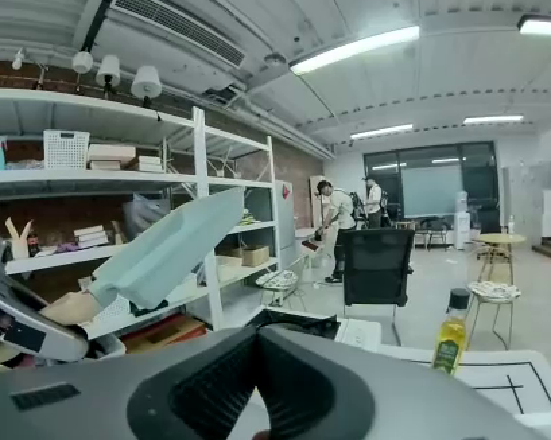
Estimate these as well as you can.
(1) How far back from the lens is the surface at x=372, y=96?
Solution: Somewhere near 2.98 m.
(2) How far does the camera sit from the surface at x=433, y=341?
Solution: It's about 1.36 m away.
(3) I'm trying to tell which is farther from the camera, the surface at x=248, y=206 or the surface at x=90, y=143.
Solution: Farther: the surface at x=248, y=206
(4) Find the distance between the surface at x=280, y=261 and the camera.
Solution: 2.35 m or so.
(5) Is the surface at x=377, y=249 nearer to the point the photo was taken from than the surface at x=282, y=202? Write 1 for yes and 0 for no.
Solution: 1
